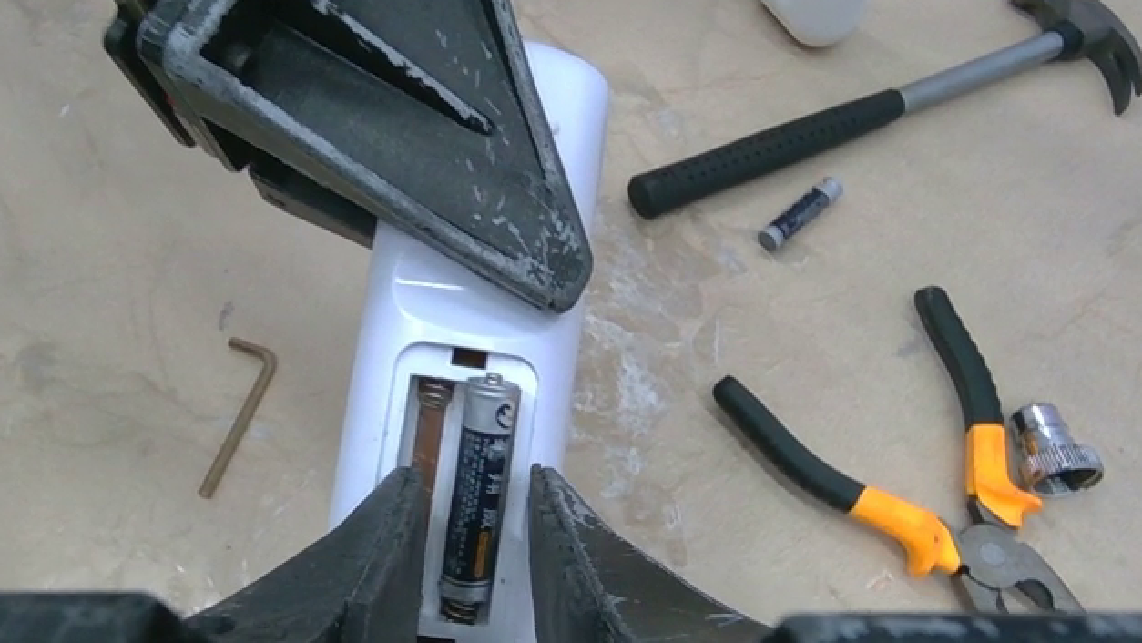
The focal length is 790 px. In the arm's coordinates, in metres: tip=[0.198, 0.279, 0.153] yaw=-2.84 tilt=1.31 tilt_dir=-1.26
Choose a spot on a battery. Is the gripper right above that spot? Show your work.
Battery: at (472, 536)
Spot straight below the gripper: (475, 492)
Error right in the image: about -0.001 m
Error up in the image: about -0.007 m
Image right, in the arm's axes = (cos(yaw), sin(yaw)) = (cos(-2.84), sin(-2.84)) = (-0.955, -0.297)
Image up, in the arm's axes = (-sin(yaw), cos(yaw)) = (0.297, -0.955)
Move = error right * image right + error up * image up = -0.001 * (-0.955, -0.297) + (-0.007) * (0.297, -0.955) = (-0.001, 0.007) m
Target = tip + move = (0.198, 0.279) + (-0.001, 0.007) = (0.197, 0.286) m
Distance to move = sqrt((-0.001)^2 + 0.007^2) = 0.007 m
Lined up (within 0.02 m)? 0.007 < 0.02, so yes
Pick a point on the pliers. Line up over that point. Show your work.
Pliers: at (982, 556)
Spot straight below the gripper: (475, 492)
Error right in the image: about 0.159 m
Error up in the image: about 0.013 m (measured parallel to the ground, though from here the point appears below the landing spot)
Image right, in the arm's axes = (cos(yaw), sin(yaw)) = (cos(-2.84), sin(-2.84)) = (-0.955, -0.297)
Image up, in the arm's axes = (-sin(yaw), cos(yaw)) = (0.297, -0.955)
Move = error right * image right + error up * image up = 0.159 * (-0.955, -0.297) + 0.013 * (0.297, -0.955) = (-0.148, -0.060) m
Target = tip + move = (0.198, 0.279) + (-0.148, -0.060) = (0.050, 0.219) m
Distance to move = sqrt((-0.148)^2 + (-0.060)^2) = 0.160 m
Lined up before moving (within 0.02 m)? 0.160 >= 0.02, so no
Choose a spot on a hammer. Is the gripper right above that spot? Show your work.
Hammer: at (1084, 28)
Spot straight below the gripper: (475, 492)
Error right in the image: about 0.268 m
Error up in the image: about 0.245 m
Image right, in the arm's axes = (cos(yaw), sin(yaw)) = (cos(-2.84), sin(-2.84)) = (-0.955, -0.297)
Image up, in the arm's axes = (-sin(yaw), cos(yaw)) = (0.297, -0.955)
Move = error right * image right + error up * image up = 0.268 * (-0.955, -0.297) + 0.245 * (0.297, -0.955) = (-0.183, -0.314) m
Target = tip + move = (0.198, 0.279) + (-0.183, -0.314) = (0.015, -0.035) m
Distance to move = sqrt((-0.183)^2 + (-0.314)^2) = 0.363 m
Lined up (within 0.02 m)? 0.363 >= 0.02, so no
